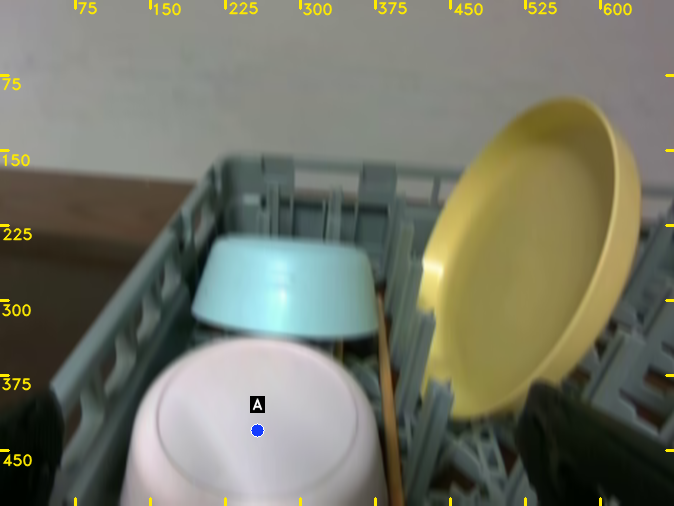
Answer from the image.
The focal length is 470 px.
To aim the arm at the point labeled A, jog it one centimetre to the left and six centimetres down.
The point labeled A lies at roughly eighteen centimetres from the camera.
